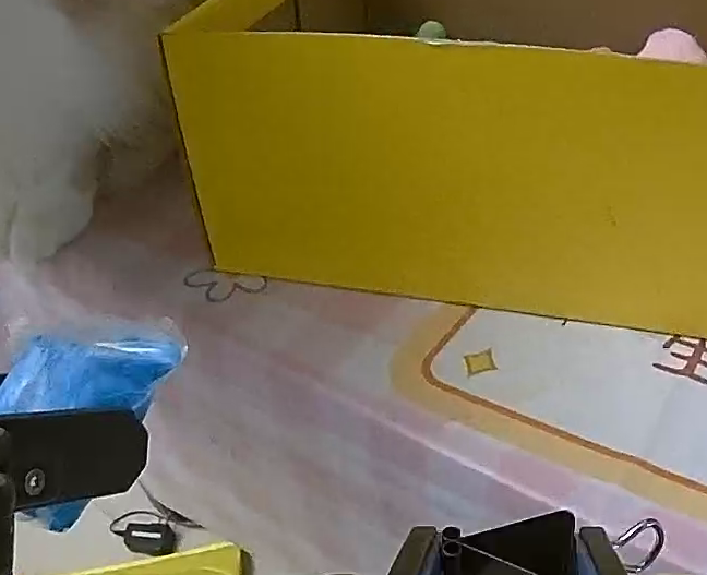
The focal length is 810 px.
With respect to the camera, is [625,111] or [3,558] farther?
[625,111]

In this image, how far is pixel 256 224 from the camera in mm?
362

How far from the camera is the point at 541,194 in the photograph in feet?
0.984

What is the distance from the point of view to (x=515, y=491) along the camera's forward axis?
0.273m

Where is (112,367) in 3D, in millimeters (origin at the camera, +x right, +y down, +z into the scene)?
(-57, 18, 187)

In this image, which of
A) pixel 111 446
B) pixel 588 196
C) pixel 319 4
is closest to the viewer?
pixel 111 446

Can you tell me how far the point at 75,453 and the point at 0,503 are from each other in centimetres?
4.2

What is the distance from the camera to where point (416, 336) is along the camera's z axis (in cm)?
34.0

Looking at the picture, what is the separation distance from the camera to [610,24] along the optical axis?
0.452m

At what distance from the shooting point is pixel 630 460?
0.274 m

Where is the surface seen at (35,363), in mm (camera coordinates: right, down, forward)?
(-76, 17, 183)

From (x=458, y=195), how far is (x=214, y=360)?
124mm

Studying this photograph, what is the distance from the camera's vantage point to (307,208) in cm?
34.5

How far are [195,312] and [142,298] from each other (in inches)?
1.33

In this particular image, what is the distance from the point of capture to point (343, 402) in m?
0.316

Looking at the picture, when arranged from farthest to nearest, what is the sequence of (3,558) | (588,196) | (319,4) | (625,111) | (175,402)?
(319,4), (175,402), (588,196), (625,111), (3,558)

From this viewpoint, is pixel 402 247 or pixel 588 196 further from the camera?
pixel 402 247

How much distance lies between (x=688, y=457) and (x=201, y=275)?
0.237m

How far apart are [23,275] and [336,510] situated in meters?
0.239

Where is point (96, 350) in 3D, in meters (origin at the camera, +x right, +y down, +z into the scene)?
(-0.062, 0.014, 0.188)

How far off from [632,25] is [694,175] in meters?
0.213

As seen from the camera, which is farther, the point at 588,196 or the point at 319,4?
the point at 319,4

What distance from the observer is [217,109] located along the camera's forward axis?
0.329 metres
